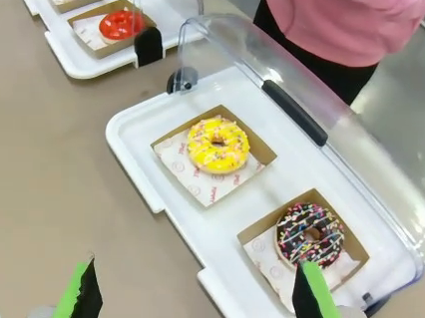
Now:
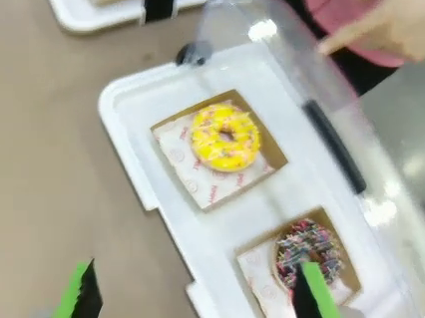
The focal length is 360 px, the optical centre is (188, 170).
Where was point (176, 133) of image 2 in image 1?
[174, 148]
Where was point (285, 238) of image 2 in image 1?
[284, 220]
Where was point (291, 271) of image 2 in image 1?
[294, 249]
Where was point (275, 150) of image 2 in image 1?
[265, 149]
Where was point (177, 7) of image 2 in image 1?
[164, 48]
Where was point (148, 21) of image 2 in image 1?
[141, 64]
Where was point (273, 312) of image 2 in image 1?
[285, 290]
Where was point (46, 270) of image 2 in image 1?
[70, 275]
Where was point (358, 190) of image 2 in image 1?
[321, 142]
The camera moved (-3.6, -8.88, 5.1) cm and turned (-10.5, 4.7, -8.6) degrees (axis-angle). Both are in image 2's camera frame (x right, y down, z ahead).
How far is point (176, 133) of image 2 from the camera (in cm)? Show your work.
In image 1: (174, 148)
Lens distortion: small
Without the rotation = (174, 148) rotated by (10.5, -4.7, 8.6) degrees = (152, 76)
Parallax in y = 76 − 133 = -57 px
Pixels from centre = 76 − 170 = -94 px
Depth = (focal length × move down − pixels from centre × move ahead) ÷ parallax = (360 × (-8.88) − (-94) × 5.1) ÷ (-57) = (-3196.8 − (-479.4)) ÷ (-57) = -2717.4 ÷ (-57) = 47.7 cm
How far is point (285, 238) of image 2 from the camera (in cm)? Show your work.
In image 1: (284, 220)
Lens distortion: small
Without the rotation = (284, 220) rotated by (10.5, -4.7, 8.6) degrees = (249, 165)
Parallax in y = 165 − 238 = -73 px
Pixels from centre = 165 − 170 = -5 px
Depth = (focal length × move down − pixels from centre × move ahead) ÷ parallax = (360 × (-8.88) − (-5) × 5.1) ÷ (-73) = (-3196.8 − (-25.5)) ÷ (-73) = -3171.3 ÷ (-73) = 43.4 cm
